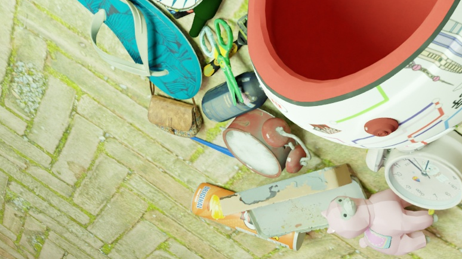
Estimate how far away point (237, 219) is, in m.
0.980
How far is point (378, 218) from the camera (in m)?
0.764
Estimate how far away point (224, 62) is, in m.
0.772
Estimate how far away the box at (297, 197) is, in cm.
87.5
